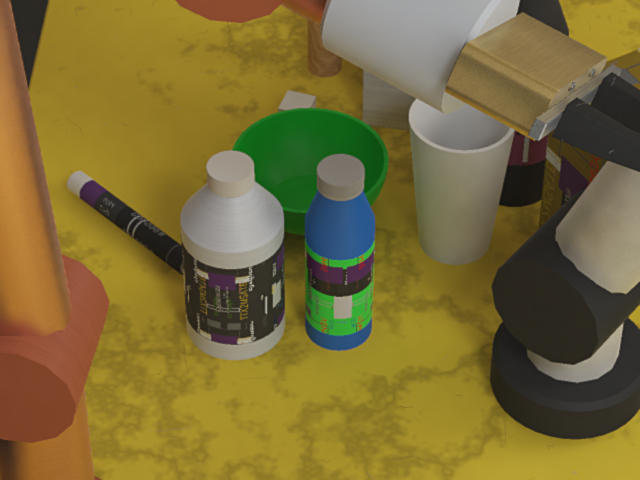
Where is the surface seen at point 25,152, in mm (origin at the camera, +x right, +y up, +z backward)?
(-145, 43, -1023)

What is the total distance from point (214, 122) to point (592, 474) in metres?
0.424

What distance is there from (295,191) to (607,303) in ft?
1.044

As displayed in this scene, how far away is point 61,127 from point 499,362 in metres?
0.411

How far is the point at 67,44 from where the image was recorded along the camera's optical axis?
1.634 meters

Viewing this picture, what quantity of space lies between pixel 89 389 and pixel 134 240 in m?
0.143

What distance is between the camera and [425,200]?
56.03 inches

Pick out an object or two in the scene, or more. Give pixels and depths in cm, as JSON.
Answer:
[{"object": "cup", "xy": [457, 179], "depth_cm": 139.1}]

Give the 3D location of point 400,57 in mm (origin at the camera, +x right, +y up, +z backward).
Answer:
(38, 87, -995)

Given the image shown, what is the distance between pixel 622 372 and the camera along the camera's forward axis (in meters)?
1.338

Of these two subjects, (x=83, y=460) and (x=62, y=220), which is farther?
(x=62, y=220)

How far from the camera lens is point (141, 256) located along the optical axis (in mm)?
1463

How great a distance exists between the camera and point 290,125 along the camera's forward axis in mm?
1510

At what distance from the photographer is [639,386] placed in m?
1.334

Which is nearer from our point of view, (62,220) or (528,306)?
(528,306)

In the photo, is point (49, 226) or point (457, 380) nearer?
point (49, 226)

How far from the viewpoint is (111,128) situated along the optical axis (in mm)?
1562

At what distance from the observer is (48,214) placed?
106.3 centimetres
